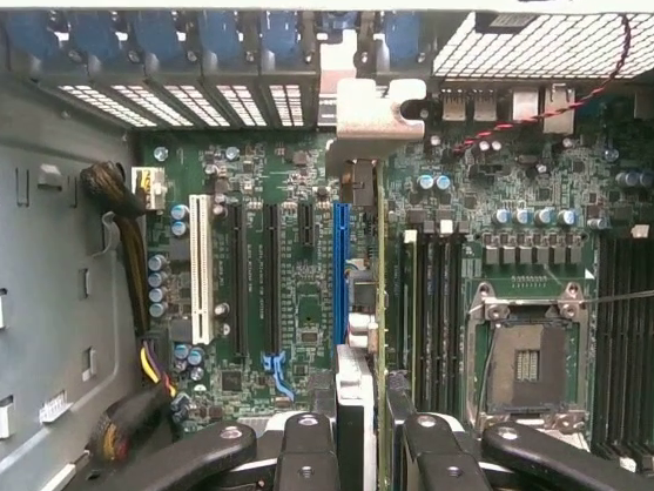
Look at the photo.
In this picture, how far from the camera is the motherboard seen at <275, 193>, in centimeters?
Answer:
27 centimeters
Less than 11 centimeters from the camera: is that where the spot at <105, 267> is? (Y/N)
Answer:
N
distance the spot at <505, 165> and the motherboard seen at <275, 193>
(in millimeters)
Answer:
139 millimeters
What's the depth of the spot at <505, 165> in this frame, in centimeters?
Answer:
28 centimeters
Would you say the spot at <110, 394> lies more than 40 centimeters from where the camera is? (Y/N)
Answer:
N
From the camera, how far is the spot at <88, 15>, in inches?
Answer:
6 inches
